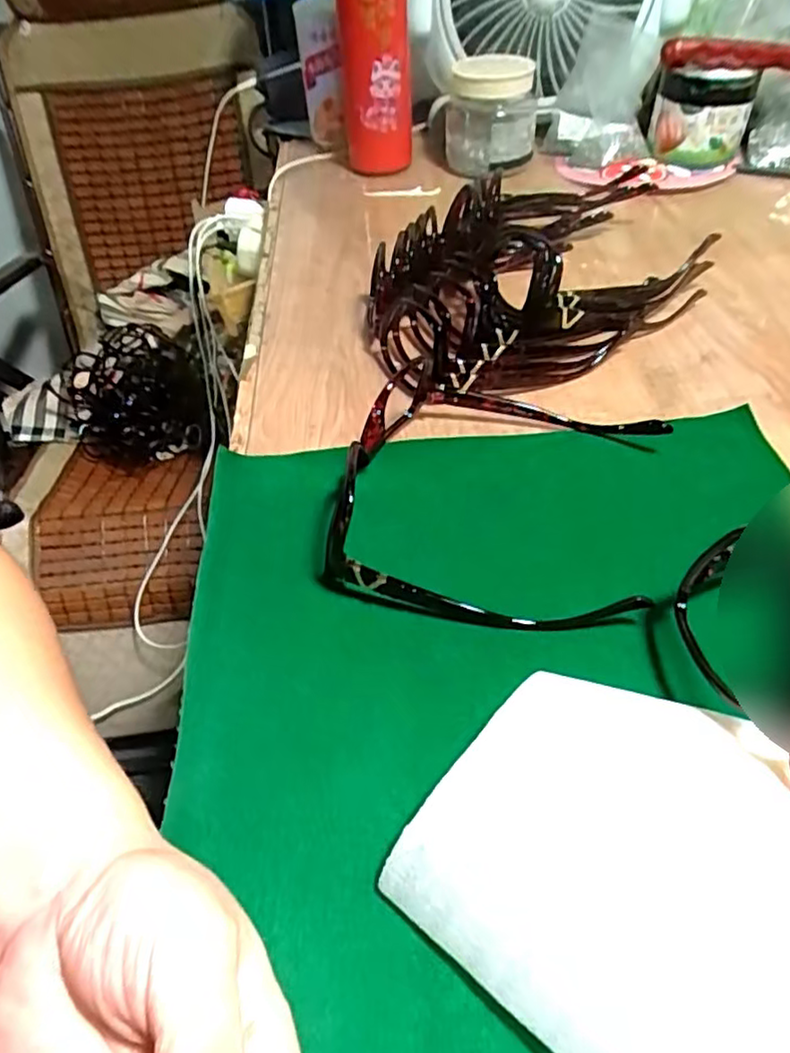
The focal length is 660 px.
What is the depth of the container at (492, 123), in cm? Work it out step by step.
Endpoints: (485, 54), (485, 176)
Actual size ≈ 12.1 cm
Size in pixels = 176 − 54 = 122 px
Depth = focal length × actual size / size in pixels = 660 × 12.1 / 122 = 65.5 cm
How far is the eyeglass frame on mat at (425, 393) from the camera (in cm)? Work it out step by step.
Endpoints: (330, 517), (654, 603)
Actual size ≈ 16.4 cm
Size in pixels = √((654 − 330)² + (603 − 517)²) = 335 px
Depth = focal length × actual size / size in pixels = 660 × 16.4 / 335 = 32.3 cm
